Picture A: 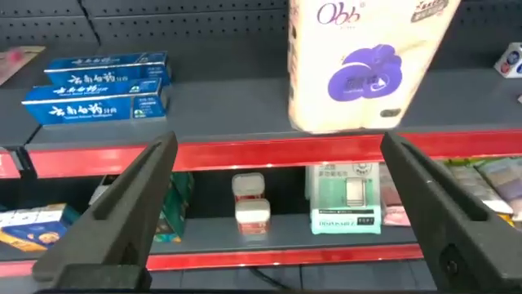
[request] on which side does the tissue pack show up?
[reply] right
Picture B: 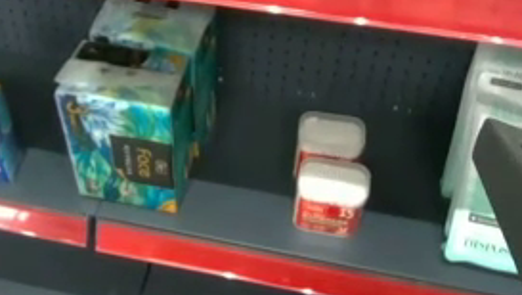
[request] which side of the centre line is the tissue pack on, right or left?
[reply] left
